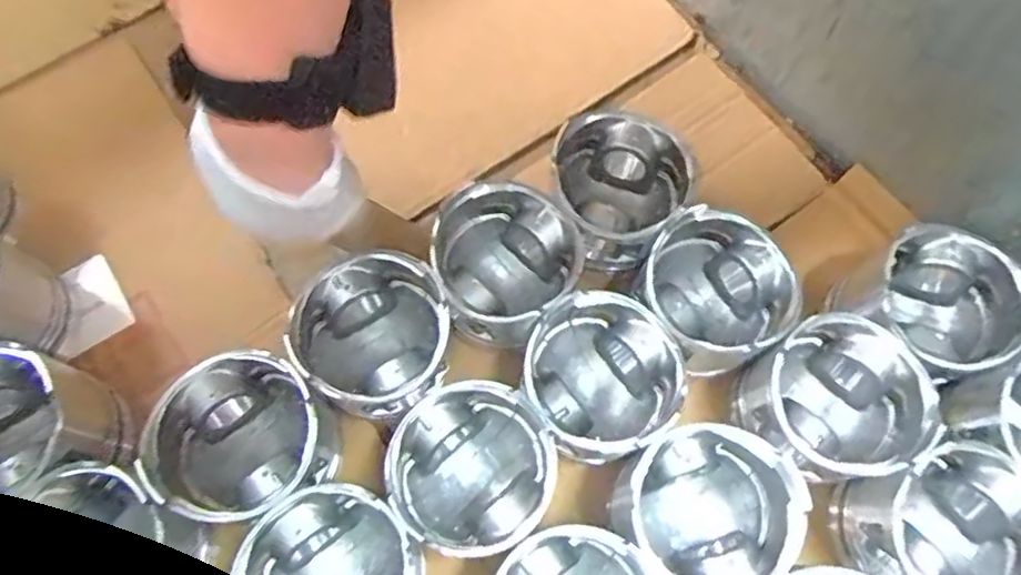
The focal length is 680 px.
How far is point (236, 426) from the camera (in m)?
0.35
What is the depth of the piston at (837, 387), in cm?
40.8
